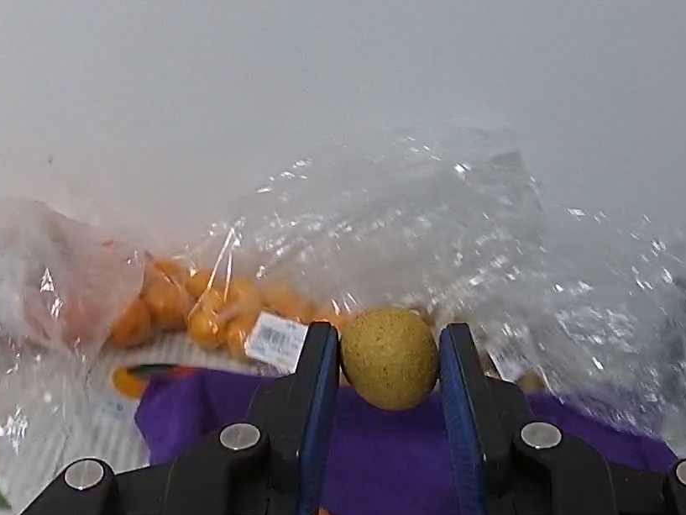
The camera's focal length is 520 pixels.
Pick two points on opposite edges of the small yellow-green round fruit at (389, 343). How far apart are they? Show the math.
Physical span ≈ 2.4 cm
Opposite edges: (389, 307), (389, 409)
Span in the image = 409 − 307 = 102 px
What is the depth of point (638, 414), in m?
0.34
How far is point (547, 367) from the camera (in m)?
0.37
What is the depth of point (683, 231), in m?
0.58
